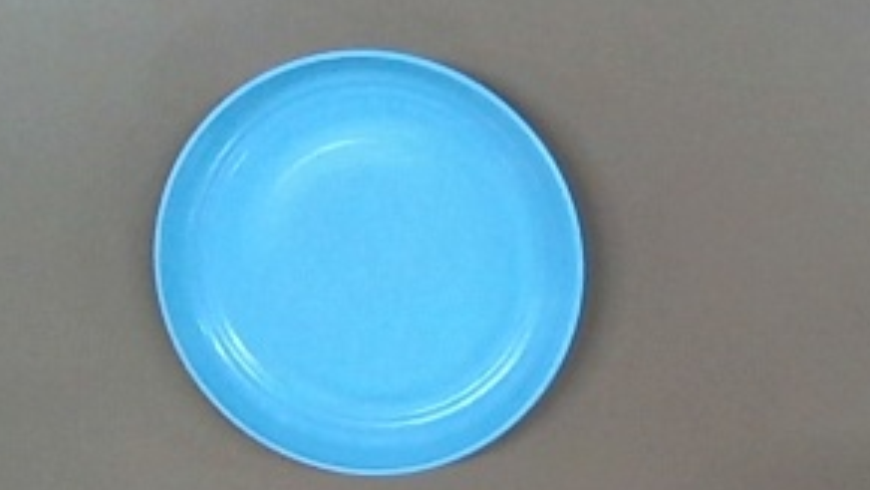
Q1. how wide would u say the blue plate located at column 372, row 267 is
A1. 20.1 cm.

